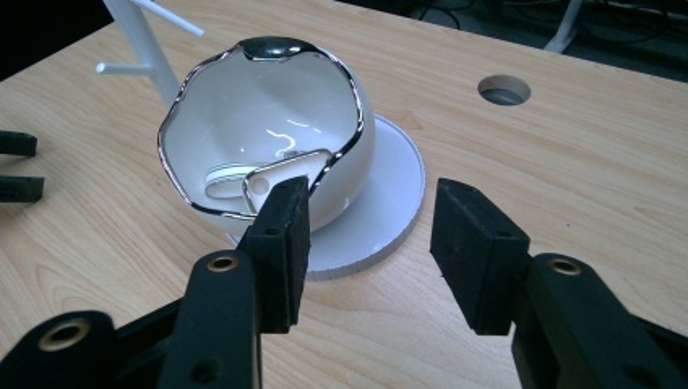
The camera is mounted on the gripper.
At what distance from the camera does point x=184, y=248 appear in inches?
10.7
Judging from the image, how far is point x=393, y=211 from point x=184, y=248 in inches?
6.4
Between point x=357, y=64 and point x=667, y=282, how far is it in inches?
13.0
